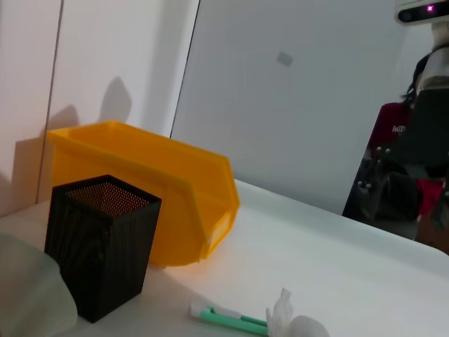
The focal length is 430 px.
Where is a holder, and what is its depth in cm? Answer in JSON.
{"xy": [100, 243], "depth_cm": 36.7}
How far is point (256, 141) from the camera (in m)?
0.901
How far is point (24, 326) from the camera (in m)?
0.341
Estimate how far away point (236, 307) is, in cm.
47.0
